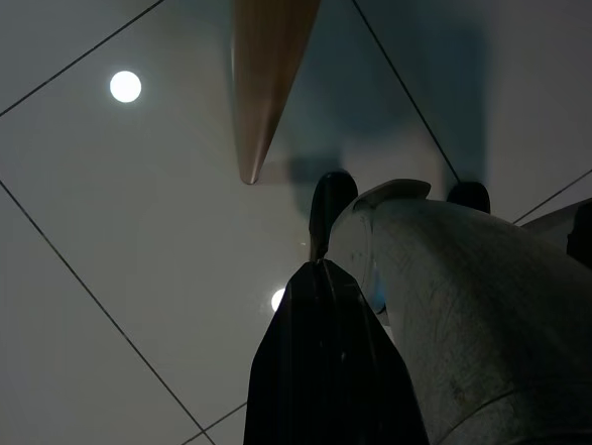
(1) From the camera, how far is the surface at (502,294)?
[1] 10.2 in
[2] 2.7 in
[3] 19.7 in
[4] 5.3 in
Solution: [4]
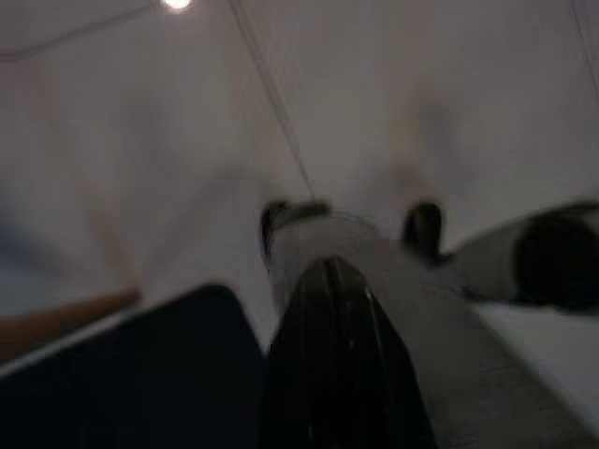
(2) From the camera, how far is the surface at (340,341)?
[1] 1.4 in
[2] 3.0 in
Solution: [2]
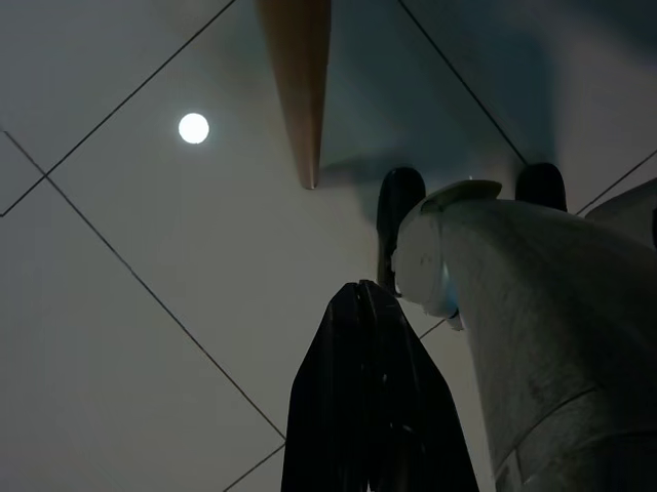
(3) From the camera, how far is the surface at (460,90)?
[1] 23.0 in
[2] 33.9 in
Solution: [1]
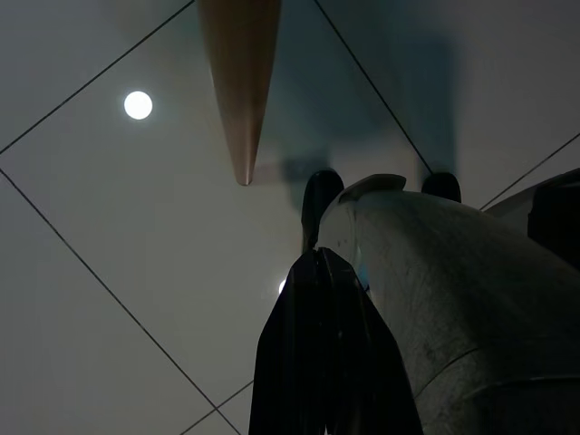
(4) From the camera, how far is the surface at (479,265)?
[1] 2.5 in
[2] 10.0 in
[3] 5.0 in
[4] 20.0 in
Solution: [3]
